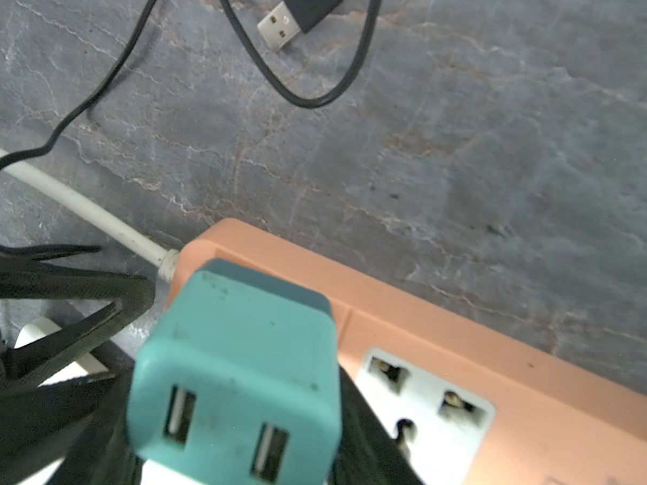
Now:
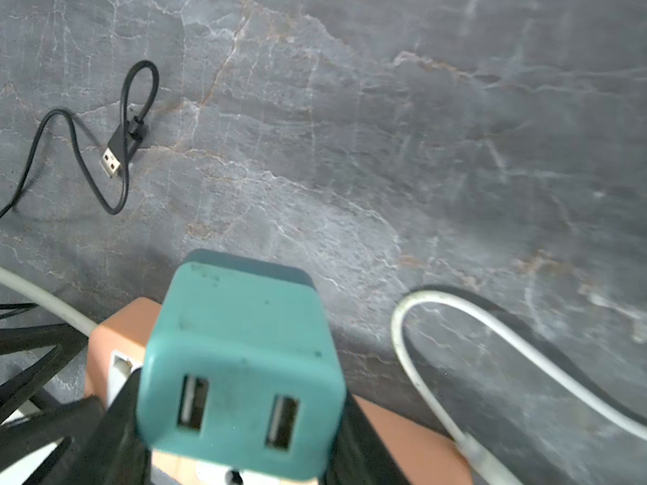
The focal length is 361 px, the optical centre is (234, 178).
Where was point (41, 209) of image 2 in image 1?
[134, 90]
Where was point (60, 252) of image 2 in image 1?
[158, 153]
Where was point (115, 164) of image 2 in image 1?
[289, 32]
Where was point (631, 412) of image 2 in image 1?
out of view
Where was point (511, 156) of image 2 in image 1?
out of view
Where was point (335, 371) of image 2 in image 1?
moved
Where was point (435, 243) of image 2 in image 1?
out of view
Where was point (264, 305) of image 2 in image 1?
moved
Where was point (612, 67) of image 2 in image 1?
out of view
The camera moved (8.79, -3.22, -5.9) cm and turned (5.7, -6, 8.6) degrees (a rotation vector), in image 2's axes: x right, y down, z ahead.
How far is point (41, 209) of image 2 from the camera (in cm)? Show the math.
Same point in image 1: (134, 90)
Lens distortion: small
Corrected for the turn = (134, 90) rotated by (-5.7, 6, -8.6) degrees = (166, 141)
Disparity in x = 166 - 41 = 125 px
Pixels from centre = 166 - 234 = -68 px
Depth = (focal length · move right - pixels from centre · move ahead) / disparity = (361 · 8.79 - (-68) · (-5.9)) / 125 = (3173.19 - 401.2) / 125 = 2771.99 / 125 = 22.2 cm
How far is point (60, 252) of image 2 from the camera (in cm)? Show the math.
Same point in image 1: (158, 153)
Lens distortion: small
Corrected for the turn = (158, 153) rotated by (-5.7, 6, -8.6) degrees = (197, 198)
Disparity in x = 197 - 60 = 137 px
Pixels from centre = 197 - 234 = -37 px
Depth = (focal length · move right - pixels from centre · move ahead) / disparity = (361 · 8.79 - (-37) · (-5.9)) / 137 = (3173.19 - 218.3) / 137 = 2954.89 / 137 = 21.6 cm
